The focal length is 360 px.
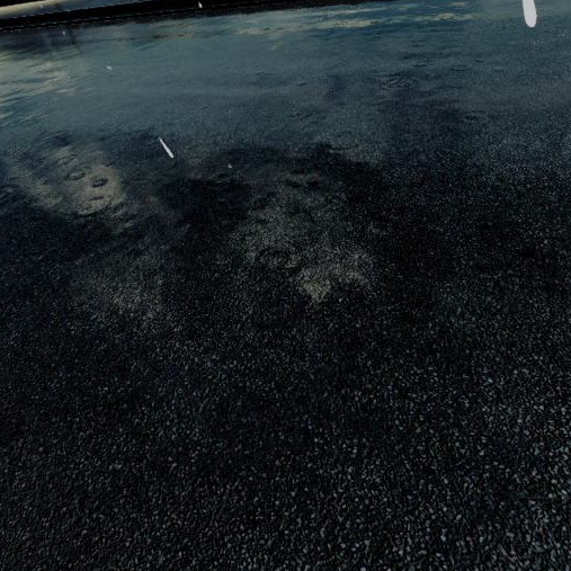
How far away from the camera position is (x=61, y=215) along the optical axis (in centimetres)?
250

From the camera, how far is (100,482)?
120 centimetres

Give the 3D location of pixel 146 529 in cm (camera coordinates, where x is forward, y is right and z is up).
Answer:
(109, -41, -72)

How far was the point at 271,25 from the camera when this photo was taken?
20.3 feet

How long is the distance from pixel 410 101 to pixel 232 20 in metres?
5.97

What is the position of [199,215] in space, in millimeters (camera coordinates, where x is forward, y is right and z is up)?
(2244, -537, 441)

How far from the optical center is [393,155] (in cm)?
242

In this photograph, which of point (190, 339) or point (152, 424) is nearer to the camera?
point (152, 424)

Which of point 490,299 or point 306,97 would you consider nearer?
point 490,299

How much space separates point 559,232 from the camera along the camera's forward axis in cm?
170

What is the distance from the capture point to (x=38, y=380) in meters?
1.53

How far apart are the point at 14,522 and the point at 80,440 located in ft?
0.89

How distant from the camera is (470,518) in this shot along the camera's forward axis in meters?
1.00

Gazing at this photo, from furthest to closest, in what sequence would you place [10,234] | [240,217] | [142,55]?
[142,55], [10,234], [240,217]

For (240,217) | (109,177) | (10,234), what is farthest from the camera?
(109,177)

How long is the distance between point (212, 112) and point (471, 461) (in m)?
3.56

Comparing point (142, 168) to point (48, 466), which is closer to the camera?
point (48, 466)

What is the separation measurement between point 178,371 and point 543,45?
14.8 ft

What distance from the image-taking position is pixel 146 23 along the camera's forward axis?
865cm

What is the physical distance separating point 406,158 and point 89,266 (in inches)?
81.8

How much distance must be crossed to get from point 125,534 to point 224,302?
0.92 m

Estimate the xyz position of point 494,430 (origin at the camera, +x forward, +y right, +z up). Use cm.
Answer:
(114, 65, -45)

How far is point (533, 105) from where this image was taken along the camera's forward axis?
265 cm
